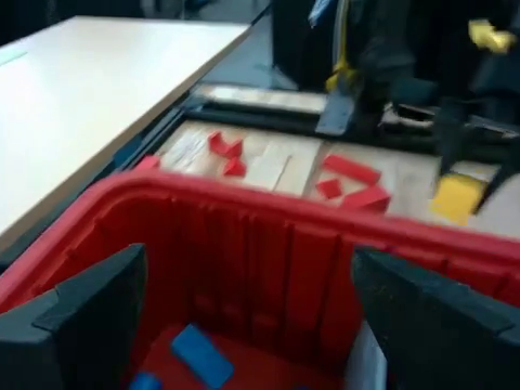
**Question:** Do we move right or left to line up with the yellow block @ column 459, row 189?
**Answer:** right

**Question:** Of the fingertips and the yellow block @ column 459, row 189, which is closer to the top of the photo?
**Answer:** the yellow block @ column 459, row 189

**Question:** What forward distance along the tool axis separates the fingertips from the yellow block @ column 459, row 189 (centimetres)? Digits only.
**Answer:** 20.0

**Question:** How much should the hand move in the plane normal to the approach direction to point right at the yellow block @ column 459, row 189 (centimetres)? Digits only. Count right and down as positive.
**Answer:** [20.6, 4.4]

